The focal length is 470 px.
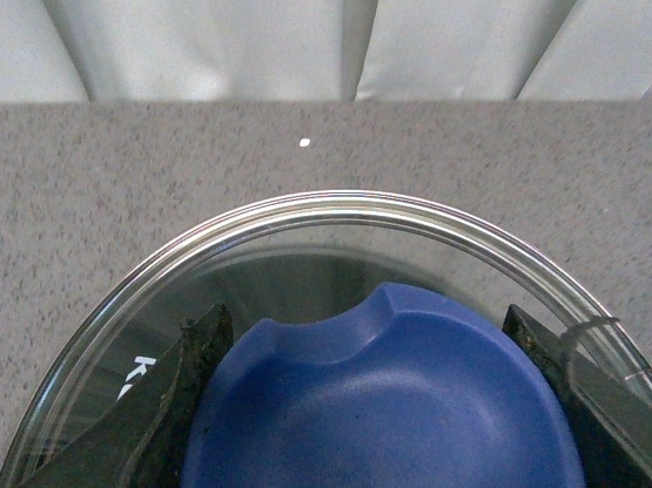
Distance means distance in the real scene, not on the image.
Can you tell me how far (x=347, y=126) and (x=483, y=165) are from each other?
97 mm

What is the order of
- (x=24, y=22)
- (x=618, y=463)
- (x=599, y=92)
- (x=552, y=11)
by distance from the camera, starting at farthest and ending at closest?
(x=599, y=92) > (x=552, y=11) > (x=24, y=22) > (x=618, y=463)

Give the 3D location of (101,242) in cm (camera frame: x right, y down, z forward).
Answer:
(-13.0, -0.1, 26.8)

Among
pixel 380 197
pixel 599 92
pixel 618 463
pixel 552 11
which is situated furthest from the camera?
pixel 599 92

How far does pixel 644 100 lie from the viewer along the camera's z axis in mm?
362

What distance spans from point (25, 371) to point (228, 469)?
0.666 feet

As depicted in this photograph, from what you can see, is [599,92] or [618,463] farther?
[599,92]

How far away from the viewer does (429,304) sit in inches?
3.25

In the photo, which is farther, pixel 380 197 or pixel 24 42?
pixel 24 42

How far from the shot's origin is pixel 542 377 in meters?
0.08

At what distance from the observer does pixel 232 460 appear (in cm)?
7.5

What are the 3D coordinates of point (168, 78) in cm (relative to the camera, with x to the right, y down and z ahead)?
(-11.2, -11.8, 32.8)

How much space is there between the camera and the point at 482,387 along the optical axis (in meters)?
0.08

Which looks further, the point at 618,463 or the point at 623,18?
the point at 623,18

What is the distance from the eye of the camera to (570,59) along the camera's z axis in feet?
1.06

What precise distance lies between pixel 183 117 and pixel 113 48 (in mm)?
63

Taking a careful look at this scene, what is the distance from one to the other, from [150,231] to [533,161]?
0.836ft

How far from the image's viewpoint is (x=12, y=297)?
0.810 feet

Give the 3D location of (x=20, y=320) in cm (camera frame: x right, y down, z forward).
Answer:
(-15.9, 4.0, 24.0)

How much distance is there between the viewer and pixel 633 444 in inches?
2.59

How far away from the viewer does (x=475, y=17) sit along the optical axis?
0.955ft

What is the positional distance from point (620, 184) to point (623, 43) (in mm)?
94

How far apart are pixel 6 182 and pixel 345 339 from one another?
0.29 m
